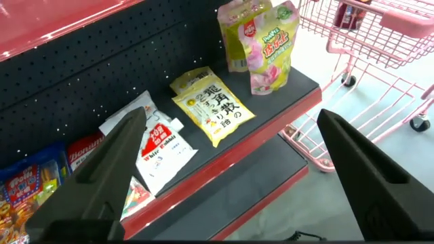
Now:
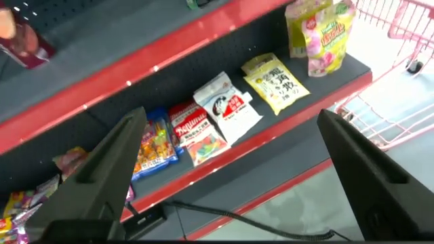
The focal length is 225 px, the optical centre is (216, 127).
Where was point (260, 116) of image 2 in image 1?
[194, 151]
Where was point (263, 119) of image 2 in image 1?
[198, 154]
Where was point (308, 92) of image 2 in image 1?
[252, 115]
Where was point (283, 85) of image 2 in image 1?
[222, 107]
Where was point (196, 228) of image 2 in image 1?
out of view
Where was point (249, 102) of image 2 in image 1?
[179, 132]
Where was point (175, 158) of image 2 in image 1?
hidden
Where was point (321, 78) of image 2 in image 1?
[266, 97]
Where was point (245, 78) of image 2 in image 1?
[174, 99]
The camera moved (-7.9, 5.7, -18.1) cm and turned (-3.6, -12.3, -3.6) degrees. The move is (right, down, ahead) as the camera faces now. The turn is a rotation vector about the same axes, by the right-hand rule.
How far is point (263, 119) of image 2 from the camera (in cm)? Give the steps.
Same point in image 1: (198, 154)
Lens distortion: small
Without the rotation = (198, 154) rotated by (3.6, 12.3, 3.6) degrees = (245, 140)
Disparity in y = 140 - 119 = 21 px
Pixels from centre = 140 - 127 = 13 px
Depth = (focal length * move down - pixels from centre * move ahead) / disparity = (225 * 5.7 - 13 * (-18.1)) / 21 = (1282.5 - (-235.3)) / 21 = 1517.8 / 21 = 72.3 cm
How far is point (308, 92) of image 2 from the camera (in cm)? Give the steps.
Same point in image 1: (252, 115)
Lens distortion: small
Without the rotation = (252, 115) rotated by (3.6, 12.3, 3.6) degrees = (306, 104)
Disparity in y = 104 - 92 = 12 px
Pixels from centre = 104 - 127 = -23 px
Depth = (focal length * move down - pixels from centre * move ahead) / disparity = (225 * 5.7 - (-23) * (-18.1)) / 12 = (1282.5 - 416.3) / 12 = 866.2 / 12 = 72.2 cm
